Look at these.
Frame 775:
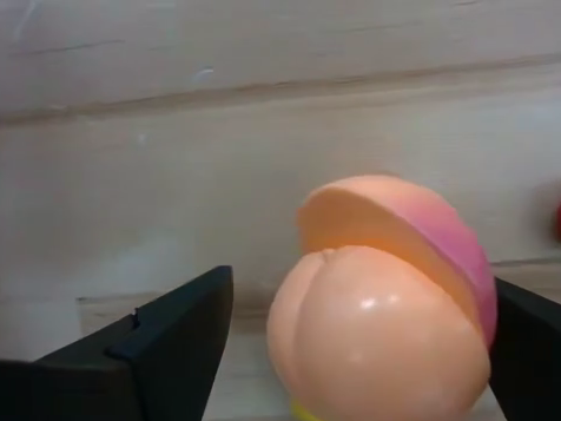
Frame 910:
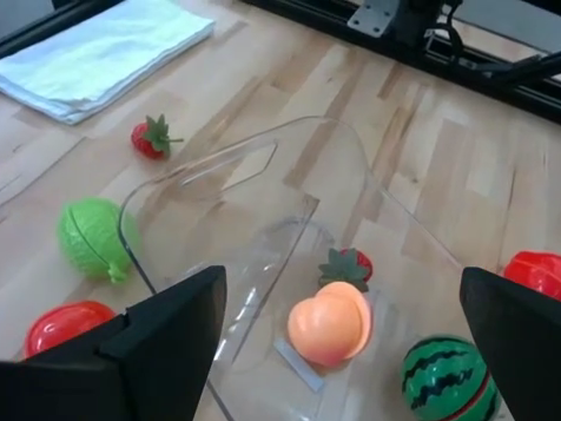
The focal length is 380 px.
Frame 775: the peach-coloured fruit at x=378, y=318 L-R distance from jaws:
right by 0.3cm
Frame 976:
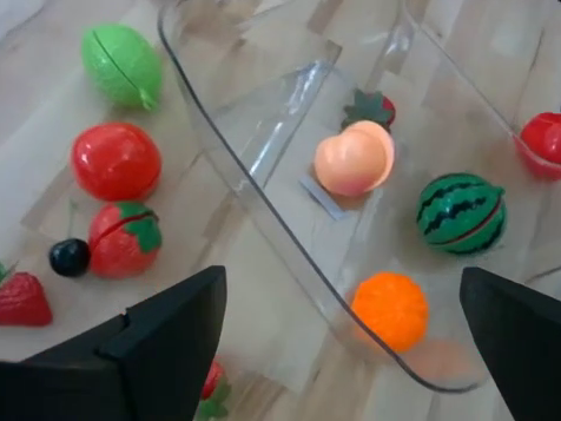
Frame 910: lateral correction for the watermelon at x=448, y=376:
right
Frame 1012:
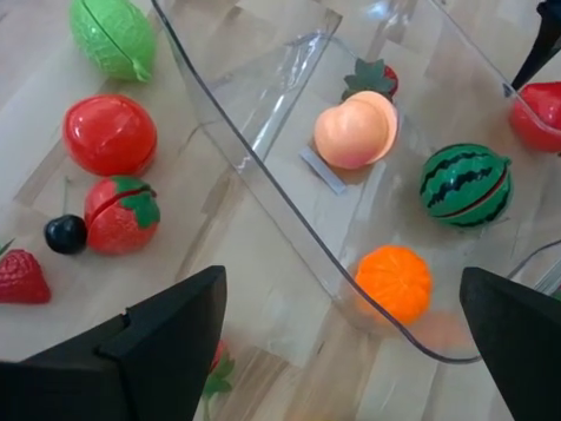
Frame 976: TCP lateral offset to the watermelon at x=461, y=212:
right by 9.0cm
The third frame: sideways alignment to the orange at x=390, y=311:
right by 4.0cm
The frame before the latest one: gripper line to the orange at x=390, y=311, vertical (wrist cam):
down by 8.4cm
